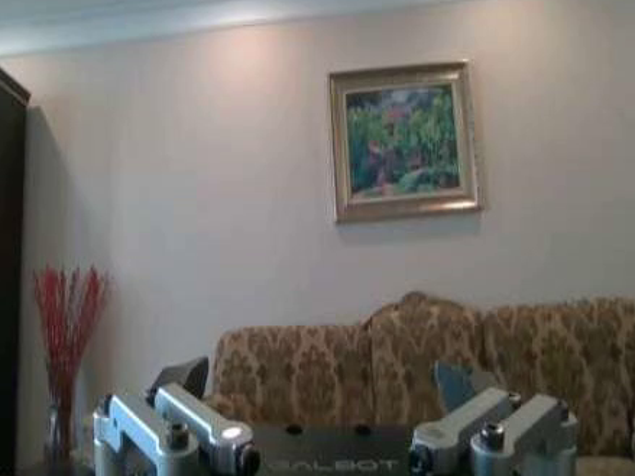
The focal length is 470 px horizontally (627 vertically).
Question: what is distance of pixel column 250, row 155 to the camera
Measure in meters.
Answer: 2.72 m

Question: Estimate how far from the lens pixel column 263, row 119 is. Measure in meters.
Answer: 2.74 m

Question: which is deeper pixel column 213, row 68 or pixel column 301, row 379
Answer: pixel column 213, row 68

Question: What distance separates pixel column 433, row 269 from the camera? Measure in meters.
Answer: 2.63 m

